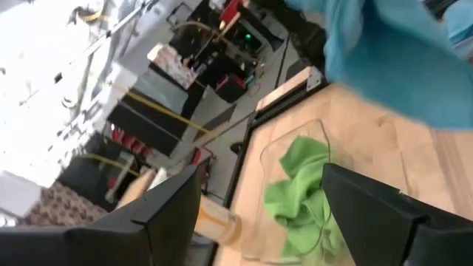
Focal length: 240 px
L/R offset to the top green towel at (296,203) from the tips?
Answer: 9.1 centimetres right, approximately.
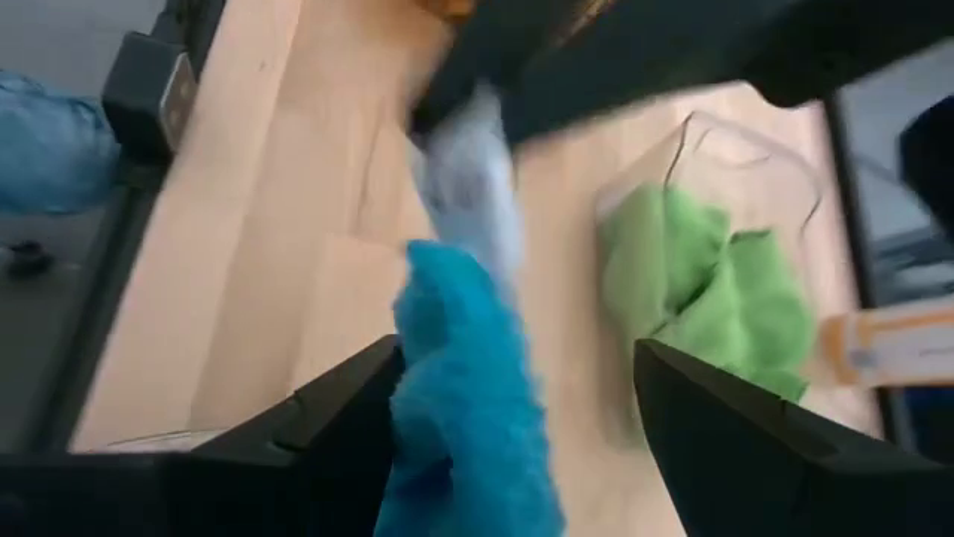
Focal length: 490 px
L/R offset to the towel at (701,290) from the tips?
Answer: 15.5 centimetres right, approximately.
